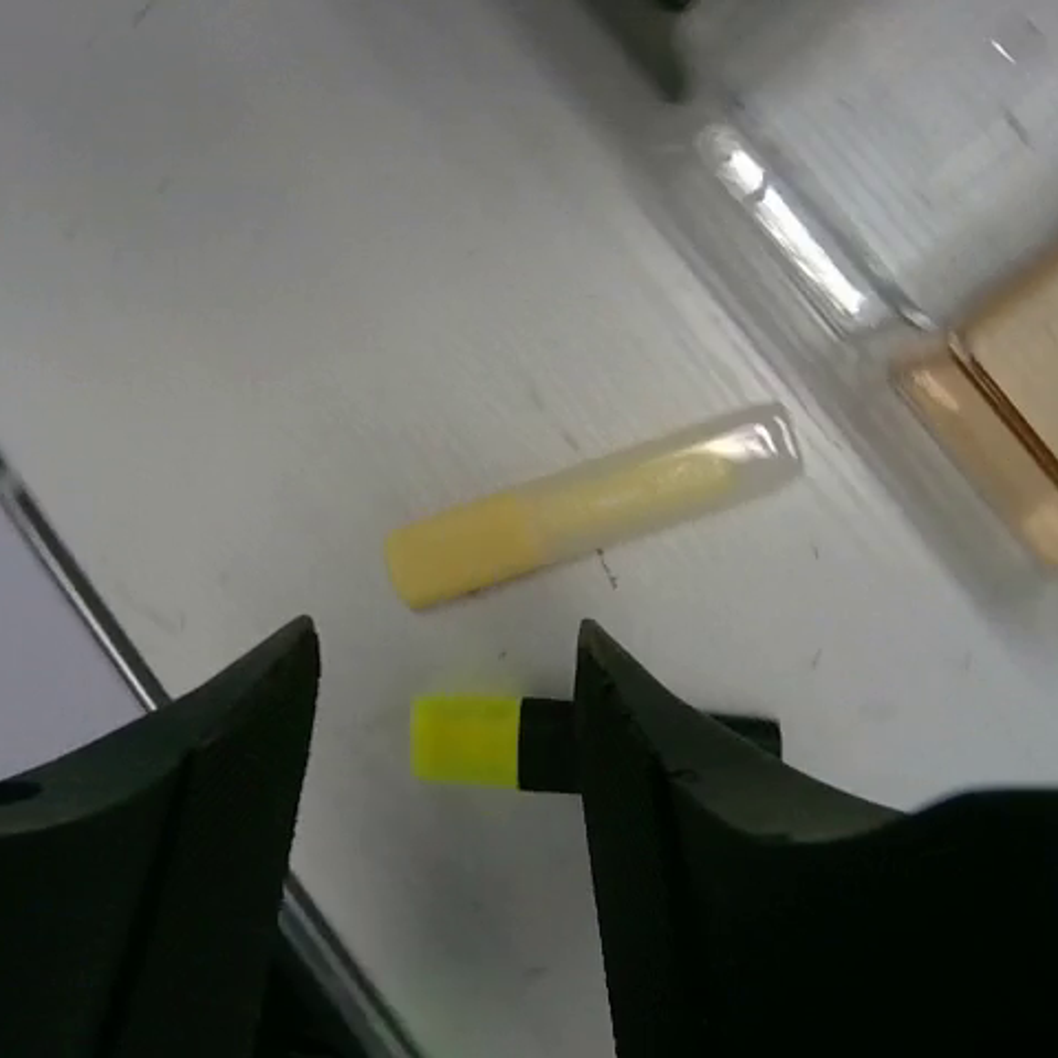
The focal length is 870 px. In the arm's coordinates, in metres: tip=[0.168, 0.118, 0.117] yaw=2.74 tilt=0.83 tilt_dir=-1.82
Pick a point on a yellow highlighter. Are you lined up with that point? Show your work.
Yellow highlighter: at (728, 461)
Where the gripper would land, going straight down: (511, 577)
Gap right in the image ≈ 0.059 m
Gap up in the image ≈ 0.033 m
Image right, in the arm's axes = (cos(yaw), sin(yaw)) = (cos(2.74), sin(2.74)) = (-0.920, 0.391)
Image up, in the arm's axes = (-sin(yaw), cos(yaw)) = (-0.391, -0.920)
Move = gap right × image right + gap up × image up = 0.059 × (-0.920, 0.391) + 0.033 × (-0.391, -0.920) = (-0.067, -0.007) m
Target = tip + move = (0.168, 0.118) + (-0.067, -0.007) = (0.101, 0.111) m
Distance to move = √((-0.067)² + (-0.007)²) = 0.067 m
Lined up (within 0.02 m)? 0.067 ≥ 0.02, so no
